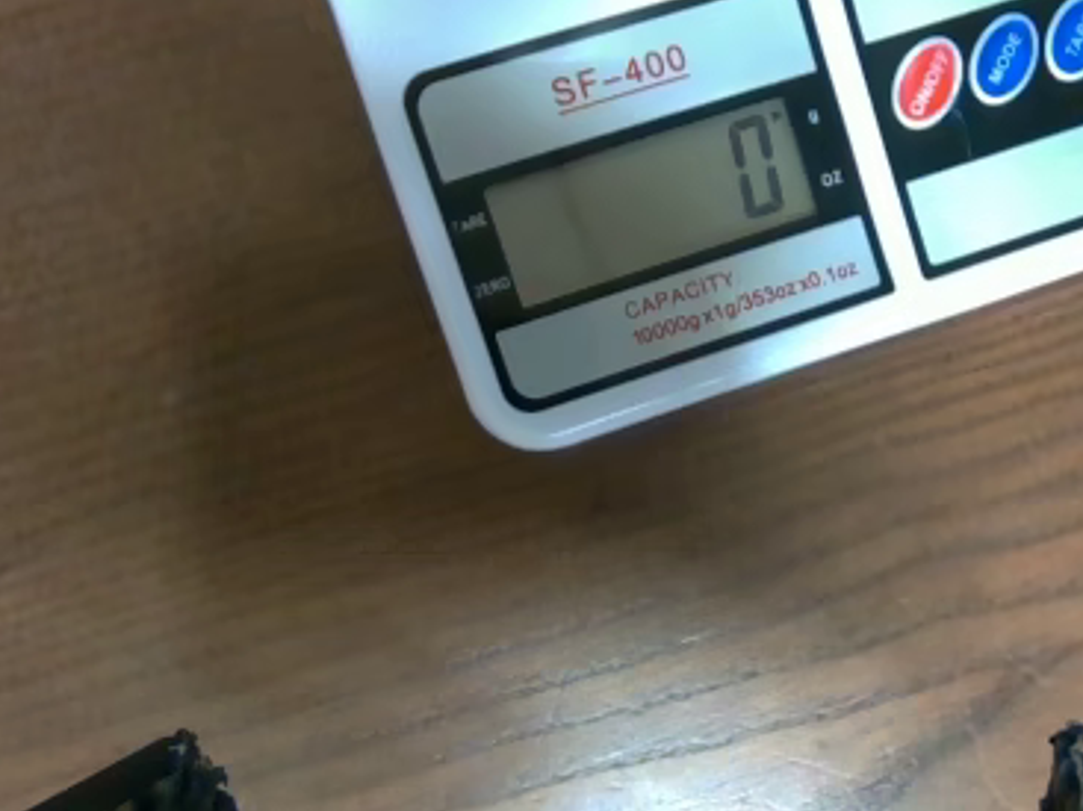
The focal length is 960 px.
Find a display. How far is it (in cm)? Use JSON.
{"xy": [697, 187], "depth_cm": 15.6}
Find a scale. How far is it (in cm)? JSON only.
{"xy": [748, 148], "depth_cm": 15.7}
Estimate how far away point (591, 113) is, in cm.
15.3
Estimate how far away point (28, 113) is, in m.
0.163
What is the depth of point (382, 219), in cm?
16.8
